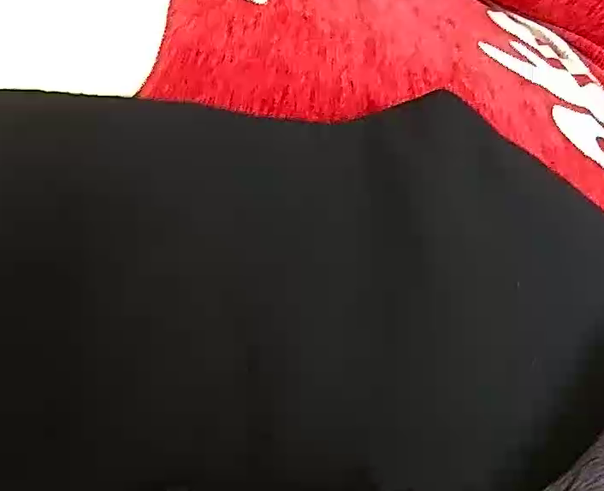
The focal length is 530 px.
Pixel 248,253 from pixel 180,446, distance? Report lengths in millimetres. roughly 53 millimetres
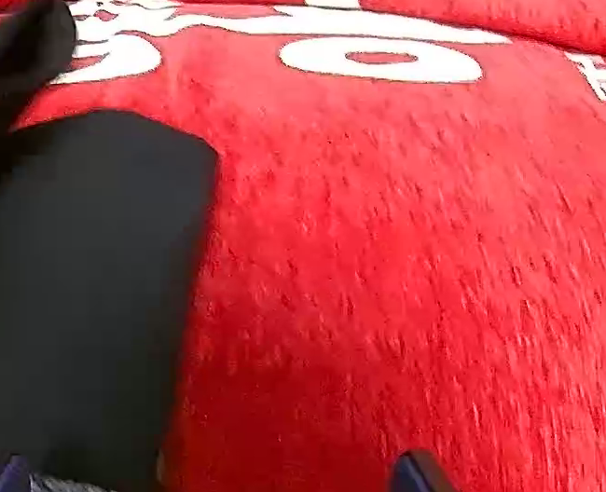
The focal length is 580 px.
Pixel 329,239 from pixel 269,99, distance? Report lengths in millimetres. roughly 106 millimetres
